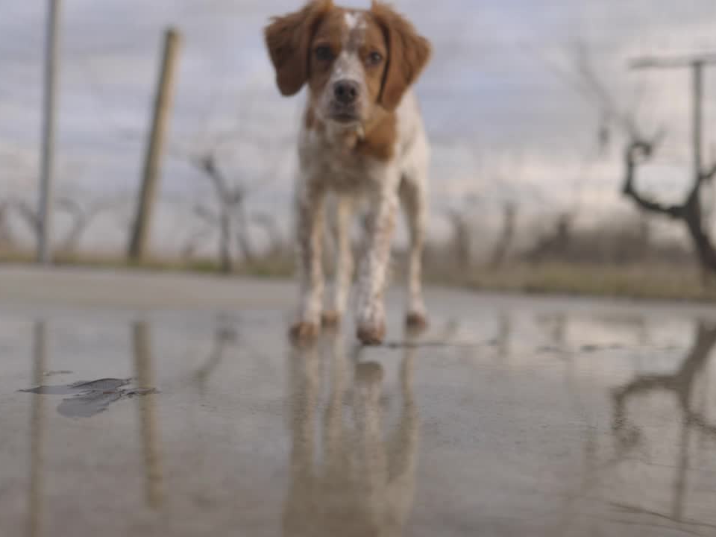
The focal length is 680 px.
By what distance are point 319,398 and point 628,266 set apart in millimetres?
6245

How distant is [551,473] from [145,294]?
404 centimetres

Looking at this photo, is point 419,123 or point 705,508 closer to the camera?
point 705,508

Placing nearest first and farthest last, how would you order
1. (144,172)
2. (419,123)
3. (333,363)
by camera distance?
1. (333,363)
2. (419,123)
3. (144,172)

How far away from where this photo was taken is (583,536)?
2.85 ft

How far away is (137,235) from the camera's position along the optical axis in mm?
9659

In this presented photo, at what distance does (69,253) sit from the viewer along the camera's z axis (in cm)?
910

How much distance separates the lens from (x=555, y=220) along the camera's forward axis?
8.34 meters

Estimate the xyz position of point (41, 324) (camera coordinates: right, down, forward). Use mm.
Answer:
(-1356, 241, 2917)

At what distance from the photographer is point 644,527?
899 millimetres

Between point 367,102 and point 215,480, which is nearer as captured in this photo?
point 215,480

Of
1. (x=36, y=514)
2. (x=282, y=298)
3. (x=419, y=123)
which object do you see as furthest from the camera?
(x=282, y=298)

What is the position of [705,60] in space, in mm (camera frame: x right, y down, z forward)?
(3160, -1886, 6228)

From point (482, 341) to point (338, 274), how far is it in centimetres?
97

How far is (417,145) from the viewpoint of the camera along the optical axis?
11.7ft

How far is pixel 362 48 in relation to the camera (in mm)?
2582

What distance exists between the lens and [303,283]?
9.87 ft

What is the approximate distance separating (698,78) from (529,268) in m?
2.52

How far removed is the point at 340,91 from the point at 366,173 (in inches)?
19.8

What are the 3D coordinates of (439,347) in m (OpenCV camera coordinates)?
(0.31, 0.30, 2.60)

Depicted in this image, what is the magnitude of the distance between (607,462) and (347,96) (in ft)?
5.46

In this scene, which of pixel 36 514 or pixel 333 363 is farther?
pixel 333 363

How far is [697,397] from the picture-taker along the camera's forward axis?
1.76 metres
